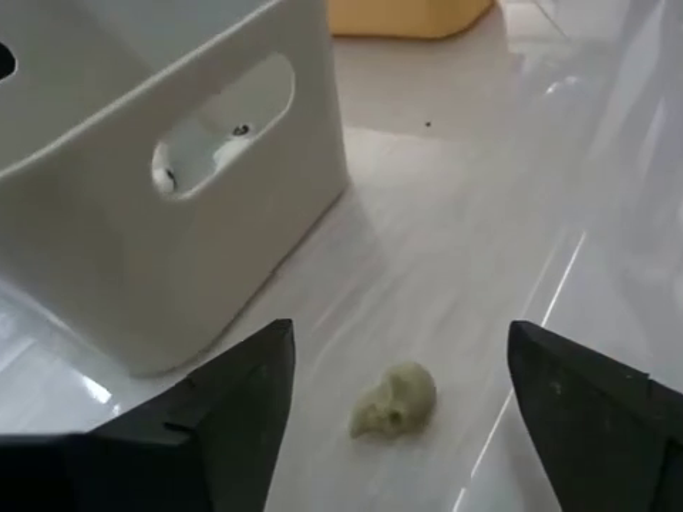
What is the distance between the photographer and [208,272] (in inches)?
5.56

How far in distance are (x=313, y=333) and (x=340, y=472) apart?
4.5 centimetres

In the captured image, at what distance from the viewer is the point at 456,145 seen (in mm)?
201

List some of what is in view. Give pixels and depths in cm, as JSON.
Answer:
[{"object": "grey tray", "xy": [117, 214], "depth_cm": 11.0}, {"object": "small tan skull", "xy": [396, 398], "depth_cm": 11.8}]

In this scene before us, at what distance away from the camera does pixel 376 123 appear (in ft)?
0.751

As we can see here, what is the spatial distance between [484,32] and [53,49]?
0.241m

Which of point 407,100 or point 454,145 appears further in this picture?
point 407,100

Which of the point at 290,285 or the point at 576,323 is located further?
the point at 290,285

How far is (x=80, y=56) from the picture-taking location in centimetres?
25.8

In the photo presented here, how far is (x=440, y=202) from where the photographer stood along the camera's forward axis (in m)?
0.178

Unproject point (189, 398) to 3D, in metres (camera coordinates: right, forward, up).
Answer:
(-0.022, 0.068, -0.021)

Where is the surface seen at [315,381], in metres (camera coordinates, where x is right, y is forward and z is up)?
(-0.008, 0.137, -0.037)

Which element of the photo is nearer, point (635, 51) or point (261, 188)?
point (261, 188)

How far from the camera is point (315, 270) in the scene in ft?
0.552

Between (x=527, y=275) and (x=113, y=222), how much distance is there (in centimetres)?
11.8

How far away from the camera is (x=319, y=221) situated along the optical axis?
0.187 meters

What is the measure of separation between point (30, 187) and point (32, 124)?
199mm

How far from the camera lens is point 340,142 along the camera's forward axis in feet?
0.593
